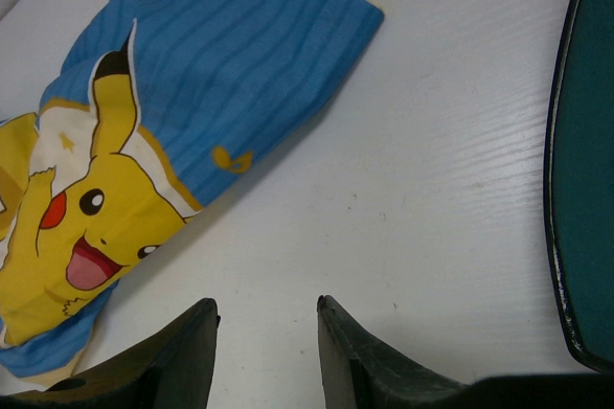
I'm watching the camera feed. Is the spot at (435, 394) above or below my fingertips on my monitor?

below

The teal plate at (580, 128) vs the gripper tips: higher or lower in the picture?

higher

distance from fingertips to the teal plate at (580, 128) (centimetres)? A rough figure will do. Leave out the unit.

13

